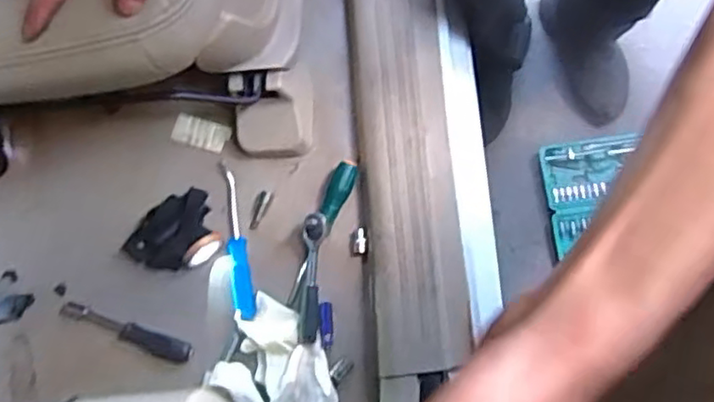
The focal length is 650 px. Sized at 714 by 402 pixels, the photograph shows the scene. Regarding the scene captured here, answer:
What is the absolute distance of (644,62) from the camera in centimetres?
119.1

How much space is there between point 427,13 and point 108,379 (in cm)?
61.3

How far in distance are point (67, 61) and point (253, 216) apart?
1.036 feet

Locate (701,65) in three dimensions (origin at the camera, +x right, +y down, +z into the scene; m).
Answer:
(0.134, -0.052, 0.235)

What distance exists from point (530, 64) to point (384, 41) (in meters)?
0.527

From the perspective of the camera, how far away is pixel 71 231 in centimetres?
90.3

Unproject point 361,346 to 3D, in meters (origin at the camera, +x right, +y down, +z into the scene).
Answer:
(0.008, 0.176, 0.806)

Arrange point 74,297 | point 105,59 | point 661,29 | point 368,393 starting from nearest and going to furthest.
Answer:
point 105,59, point 368,393, point 74,297, point 661,29

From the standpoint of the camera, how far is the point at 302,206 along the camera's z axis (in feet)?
2.786

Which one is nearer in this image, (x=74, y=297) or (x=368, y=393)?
(x=368, y=393)

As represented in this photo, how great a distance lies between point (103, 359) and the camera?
2.764 ft

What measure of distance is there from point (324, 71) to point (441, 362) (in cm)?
41.4

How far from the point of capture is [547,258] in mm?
1173

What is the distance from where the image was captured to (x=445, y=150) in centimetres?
84.2

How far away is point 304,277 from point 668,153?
63.1 centimetres

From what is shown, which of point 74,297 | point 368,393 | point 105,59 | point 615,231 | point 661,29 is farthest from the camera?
point 661,29

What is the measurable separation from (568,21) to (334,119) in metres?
0.628

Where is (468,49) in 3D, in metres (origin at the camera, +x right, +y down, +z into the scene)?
(0.167, -0.227, 0.946)

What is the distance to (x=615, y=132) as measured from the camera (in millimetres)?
1188

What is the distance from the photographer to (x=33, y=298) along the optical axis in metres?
0.884

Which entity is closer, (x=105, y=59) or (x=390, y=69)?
(x=105, y=59)

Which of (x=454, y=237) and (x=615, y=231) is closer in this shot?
(x=615, y=231)

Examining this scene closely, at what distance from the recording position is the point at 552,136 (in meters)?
1.222
